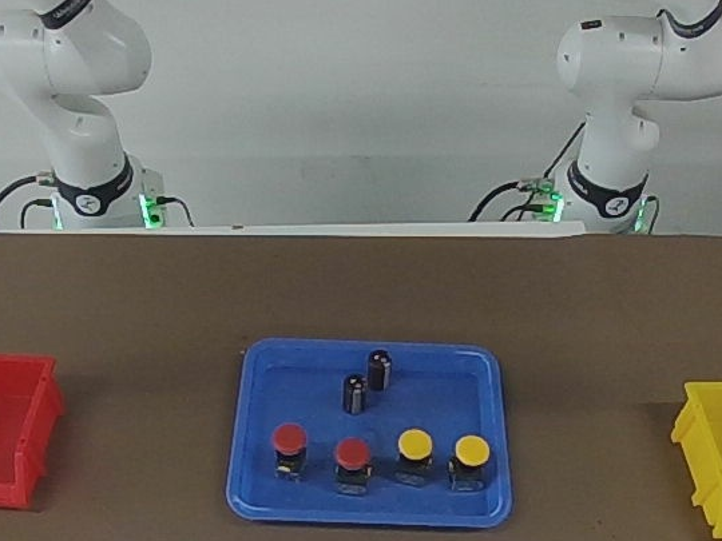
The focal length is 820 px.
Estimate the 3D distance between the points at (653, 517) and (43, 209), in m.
1.059
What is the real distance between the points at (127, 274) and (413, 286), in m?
0.415
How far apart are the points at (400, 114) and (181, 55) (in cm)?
48.3
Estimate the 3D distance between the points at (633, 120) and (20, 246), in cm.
91.8
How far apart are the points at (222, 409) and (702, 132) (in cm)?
141.5
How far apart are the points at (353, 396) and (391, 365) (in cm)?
6.5
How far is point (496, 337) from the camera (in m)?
1.135
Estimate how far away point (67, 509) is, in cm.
96.9
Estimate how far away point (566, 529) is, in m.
0.969
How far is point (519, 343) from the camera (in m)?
1.128
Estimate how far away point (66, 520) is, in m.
0.963
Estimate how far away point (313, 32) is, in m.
1.632
